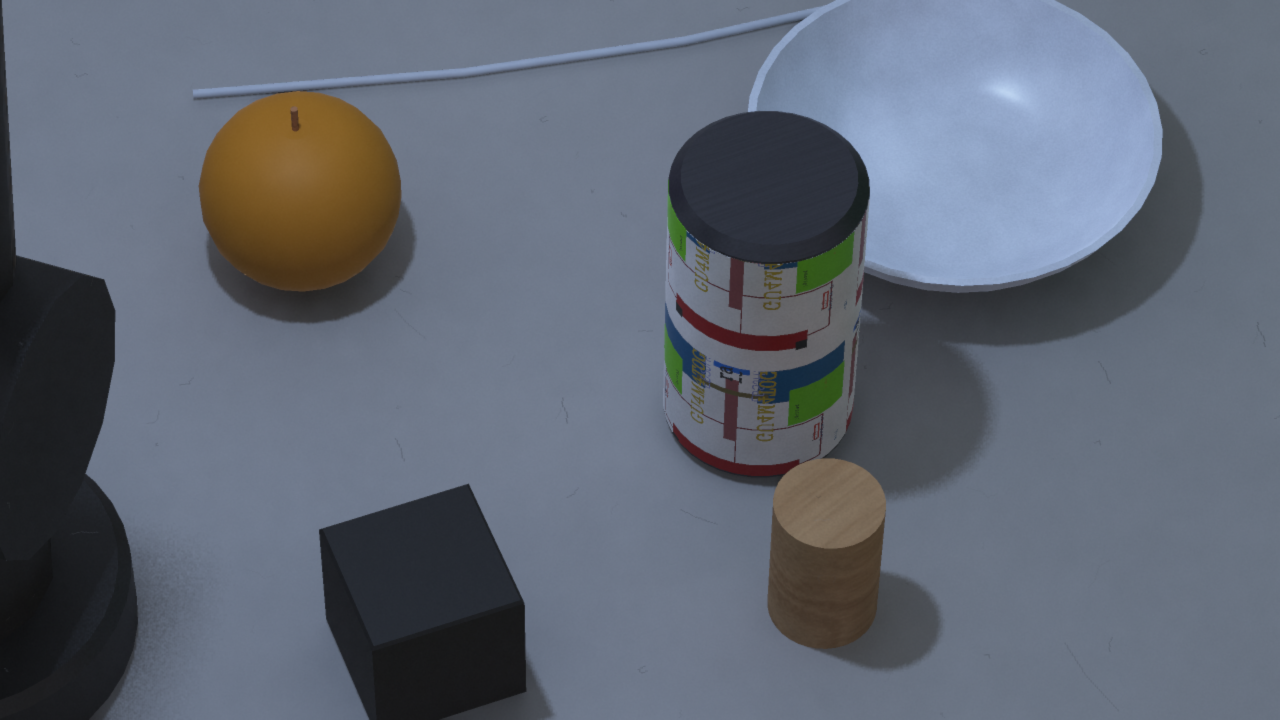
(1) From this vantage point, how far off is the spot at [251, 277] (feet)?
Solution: 4.9ft or so.
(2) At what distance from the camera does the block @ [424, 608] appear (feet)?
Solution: It's 4.5ft away.
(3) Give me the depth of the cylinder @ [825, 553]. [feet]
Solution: That's 4.5ft.
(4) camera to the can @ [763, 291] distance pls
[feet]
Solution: Somewhere near 4.5ft.
